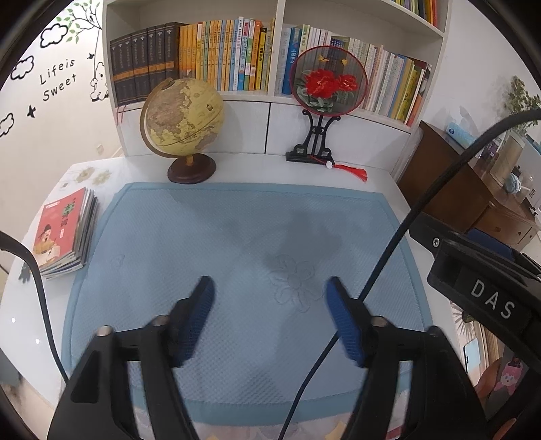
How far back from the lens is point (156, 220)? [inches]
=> 15.6 inches
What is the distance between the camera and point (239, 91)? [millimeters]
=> 481 millimeters
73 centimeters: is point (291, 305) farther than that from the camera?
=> No
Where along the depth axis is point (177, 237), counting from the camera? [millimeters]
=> 376 millimeters
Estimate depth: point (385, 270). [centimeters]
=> 36.8 centimeters
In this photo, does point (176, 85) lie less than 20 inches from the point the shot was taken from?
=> Yes
